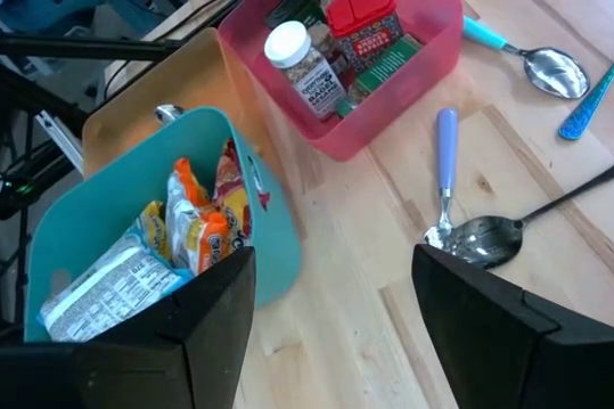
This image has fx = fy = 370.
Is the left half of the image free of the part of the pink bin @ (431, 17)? yes
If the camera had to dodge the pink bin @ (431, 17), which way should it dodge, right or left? left
